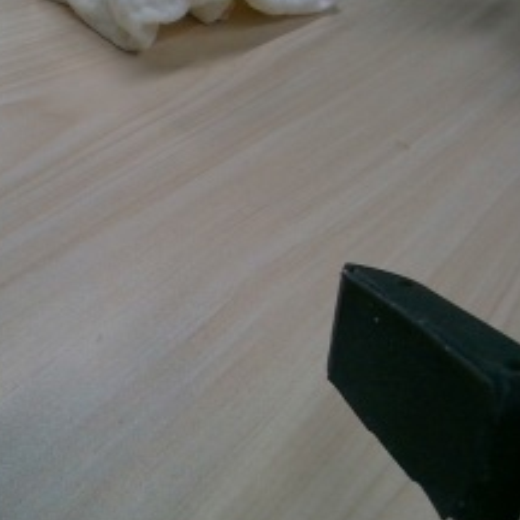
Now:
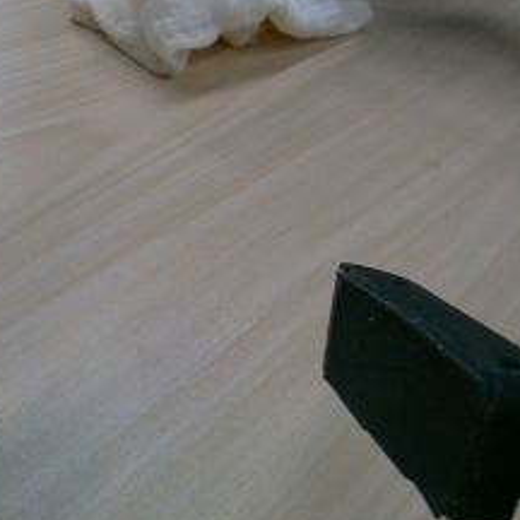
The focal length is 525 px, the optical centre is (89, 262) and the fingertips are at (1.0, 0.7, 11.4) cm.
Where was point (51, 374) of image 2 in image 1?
[6, 365]
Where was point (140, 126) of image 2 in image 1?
[105, 104]
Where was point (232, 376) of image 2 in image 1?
[194, 365]
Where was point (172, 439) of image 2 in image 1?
[130, 432]
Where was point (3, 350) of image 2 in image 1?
out of view
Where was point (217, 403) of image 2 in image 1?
[179, 393]
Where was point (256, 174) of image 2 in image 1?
[224, 155]
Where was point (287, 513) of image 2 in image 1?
[250, 504]
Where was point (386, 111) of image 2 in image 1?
[357, 92]
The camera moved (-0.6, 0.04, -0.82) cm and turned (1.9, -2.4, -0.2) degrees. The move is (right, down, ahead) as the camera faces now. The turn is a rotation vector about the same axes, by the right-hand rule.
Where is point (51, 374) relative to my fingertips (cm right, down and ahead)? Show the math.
Match in image 1: (6, 365)
Lens distortion: small
Corrected for the turn = (6, 365) rotated by (-1.9, 2.4, 0.2) degrees = (28, 382)
Disparity in x = 28 − 51 = -23 px
Pixels from centre = 28 − 89 = -61 px
Depth = (focal length × move right − pixels from centre × move ahead) / disparity = (525 × (-0.6) − (-61) × (-0.82)) / (-23) = (-315 − 50.02) / (-23) = -365.02 / (-23) = 15.9 cm
Right of the camera = (x − centre x) × depth / focal length = (51 − 89) × 15.9 / 525 = -1.2 cm
Down from the camera = (y − centre y) × depth / focal length = (374 − 262) × 15.9 / 525 = 3.4 cm
From the fingertips = (right, down, depth) − fingertips = (-1.2, 3.4, 15.9) − (1.0, 0.7, 11.4) = (-2.2, 2.7, 4.5) cm
Between the fingers? no
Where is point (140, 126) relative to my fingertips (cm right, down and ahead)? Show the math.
Match in image 1: (105, 104)
Lens distortion: small
Corrected for the turn = (105, 104) rotated by (-1.9, 2.4, 0.2) degrees = (127, 123)
Disparity in x = 127 − 140 = -13 px
Pixels from centre = 127 − 89 = 38 px
Depth = (focal length × move right − pixels from centre × move ahead) / disparity = (525 × (-0.6) − 38 × (-0.82)) / (-13) = (-315 − (-31.16)) / (-13) = -283.84 / (-13) = 21.8 cm
Right of the camera = (x − centre x) × depth / focal length = (140 − 89) × 21.8 / 525 = 2.1 cm
Down from the camera = (y − centre y) × depth / focal length = (126 − 262) × 21.8 / 525 = -5.6 cm
From the fingertips = (right, down, depth) − fingertips = (2.1, -5.6, 21.8) − (1.0, 0.7, 11.4) = (1.1, -6.3, 10.4) cm
Between the fingers? no
